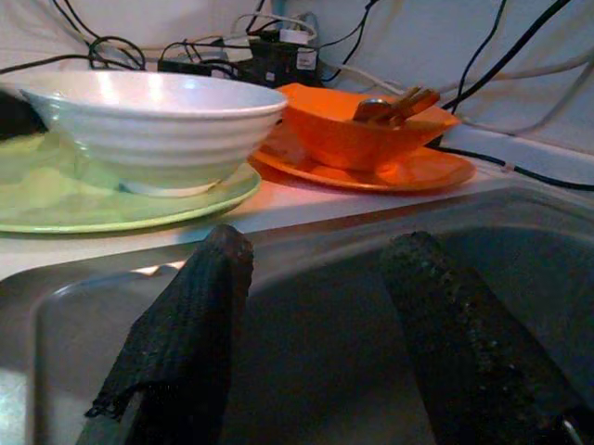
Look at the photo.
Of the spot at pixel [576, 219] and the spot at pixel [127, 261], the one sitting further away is the spot at pixel [576, 219].
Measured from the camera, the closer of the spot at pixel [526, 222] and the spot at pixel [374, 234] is the spot at pixel [374, 234].
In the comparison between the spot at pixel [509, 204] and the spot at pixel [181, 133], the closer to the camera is the spot at pixel [181, 133].
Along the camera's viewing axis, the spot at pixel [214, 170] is 22.4 cm out.
